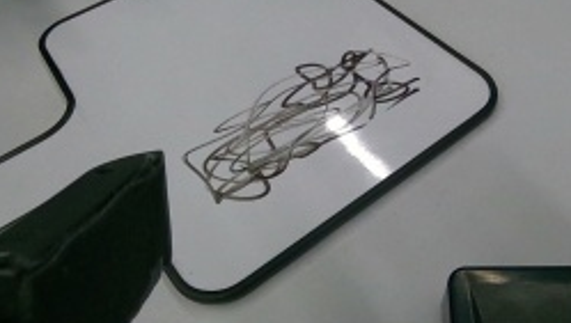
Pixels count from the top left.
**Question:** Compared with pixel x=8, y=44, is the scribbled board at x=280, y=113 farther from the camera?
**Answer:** no

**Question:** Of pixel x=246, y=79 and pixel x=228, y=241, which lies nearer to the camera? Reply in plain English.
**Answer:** For pixel x=246, y=79 versus pixel x=228, y=241, closer to the camera is pixel x=228, y=241.

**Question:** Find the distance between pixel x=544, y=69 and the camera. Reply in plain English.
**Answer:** Pixel x=544, y=69 has a depth from the camera of 22.1 cm.

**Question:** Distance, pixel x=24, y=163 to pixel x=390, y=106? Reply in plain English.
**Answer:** Taking depth into account, pixel x=24, y=163 and pixel x=390, y=106 are 16.6 cm apart.

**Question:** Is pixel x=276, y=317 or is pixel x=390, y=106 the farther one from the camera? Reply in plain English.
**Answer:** Between pixel x=276, y=317 and pixel x=390, y=106, the greater distance from the camera belongs to pixel x=390, y=106.

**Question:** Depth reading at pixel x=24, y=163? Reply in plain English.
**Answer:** Seen from the camera, pixel x=24, y=163 lies at a depth of 23.8 cm.

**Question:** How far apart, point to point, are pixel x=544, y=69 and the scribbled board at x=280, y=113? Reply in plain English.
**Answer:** Pixel x=544, y=69 and the scribbled board at x=280, y=113 are 12.7 cm apart.

